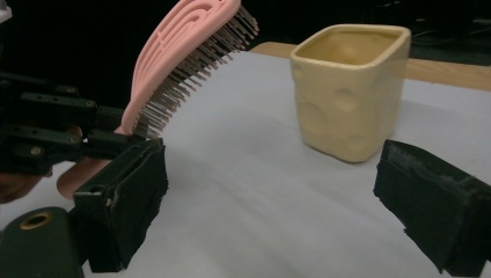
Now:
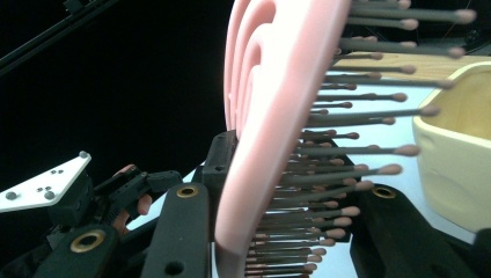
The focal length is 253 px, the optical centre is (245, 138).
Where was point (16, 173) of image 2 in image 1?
out of view
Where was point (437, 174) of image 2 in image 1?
[305, 102]
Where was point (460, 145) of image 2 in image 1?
[315, 68]
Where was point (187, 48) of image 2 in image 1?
[105, 18]
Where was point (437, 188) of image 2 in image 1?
[306, 116]
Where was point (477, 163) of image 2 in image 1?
[325, 82]
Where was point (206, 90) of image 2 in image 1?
[125, 69]
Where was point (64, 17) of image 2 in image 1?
out of view
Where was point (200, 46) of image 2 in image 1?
[122, 21]
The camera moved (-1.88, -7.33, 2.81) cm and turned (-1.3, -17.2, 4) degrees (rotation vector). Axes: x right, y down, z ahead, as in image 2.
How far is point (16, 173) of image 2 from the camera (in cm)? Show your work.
Same point in image 1: out of view, so can't triangulate
Estimated depth ~ 83.5 cm
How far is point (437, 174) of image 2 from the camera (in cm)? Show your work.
Same point in image 1: (305, 102)
Lens distortion: small
Corrected for the turn = (305, 102) rotated by (1.3, 17.2, -4) degrees = (391, 84)
Parallax in y = 84 - 174 = -90 px
Pixels from centre = 84 - 138 = -54 px
Depth = (focal length * move down - pixels from centre * move ahead) / parallax = (253 * (-7.33) - (-54) * 2.81) / (-90) = (-1854.49 - (-151.74)) / (-90) = -1702.75 / (-90) = 18.9 cm
